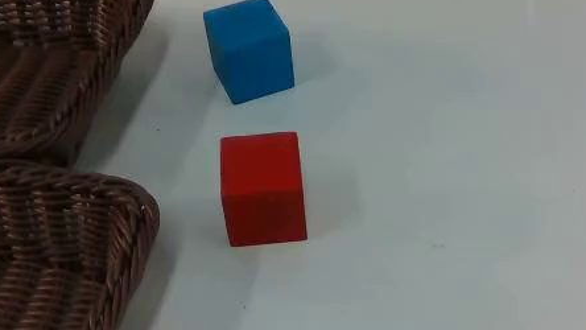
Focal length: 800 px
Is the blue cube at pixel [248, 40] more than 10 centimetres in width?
No.

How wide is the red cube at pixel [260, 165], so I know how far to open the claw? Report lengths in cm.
About 4.6 centimetres across.

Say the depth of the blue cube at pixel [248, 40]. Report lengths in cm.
55.1 centimetres.

